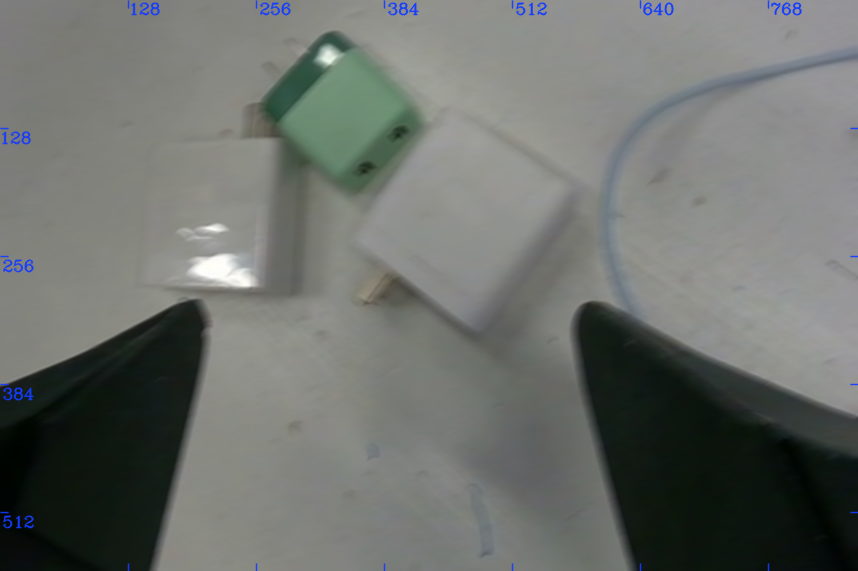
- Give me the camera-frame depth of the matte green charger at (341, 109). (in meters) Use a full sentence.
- The camera is 0.229 meters from the matte green charger at (341, 109).
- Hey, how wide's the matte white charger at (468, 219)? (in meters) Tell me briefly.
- Something like 0.055 meters.
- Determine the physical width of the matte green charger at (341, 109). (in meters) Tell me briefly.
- Maybe 0.049 meters.
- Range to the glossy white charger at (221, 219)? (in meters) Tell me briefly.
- I'd say 0.233 meters.
